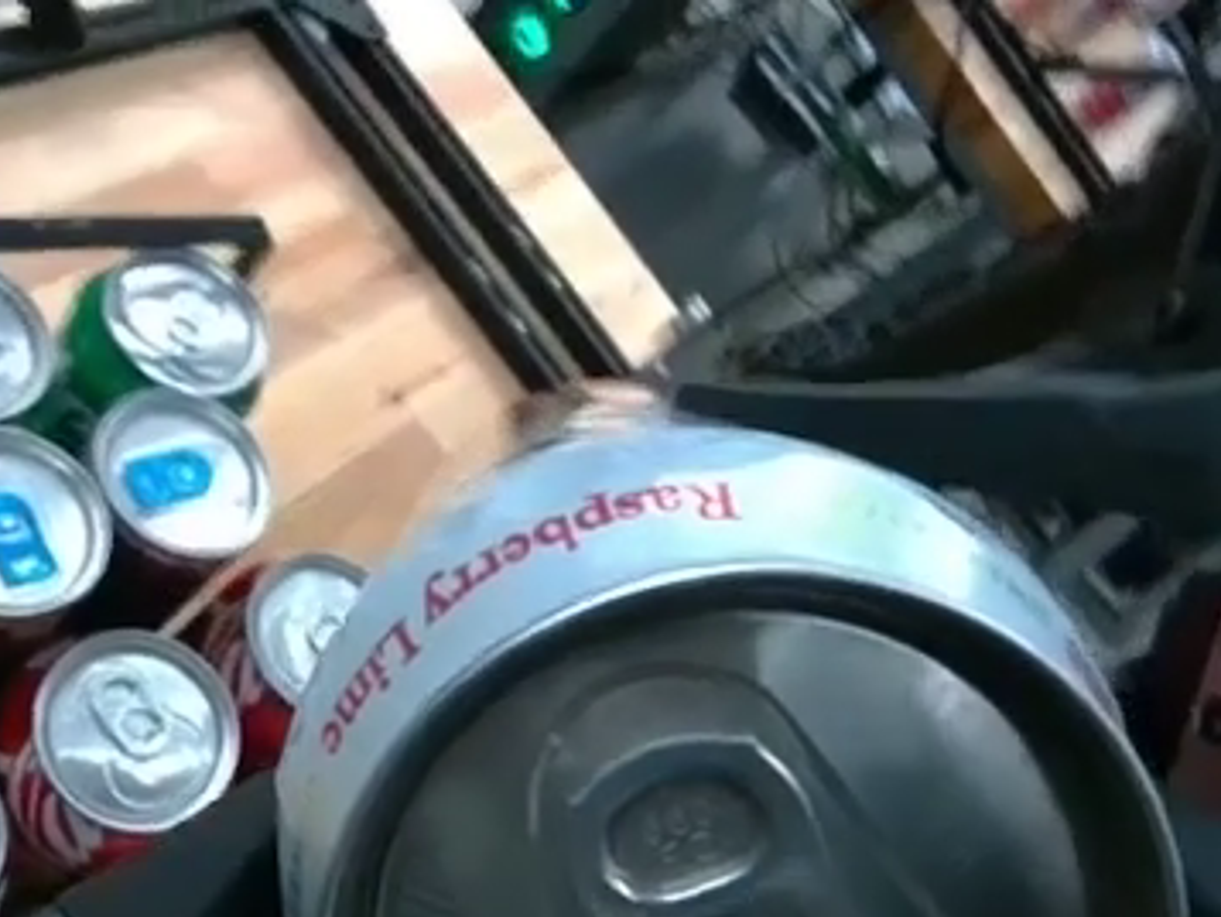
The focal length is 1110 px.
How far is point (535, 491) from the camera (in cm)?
8.5
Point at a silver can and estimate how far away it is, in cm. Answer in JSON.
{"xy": [730, 843], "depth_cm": 7.7}
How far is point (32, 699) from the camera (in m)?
0.28
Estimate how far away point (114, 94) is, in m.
0.58
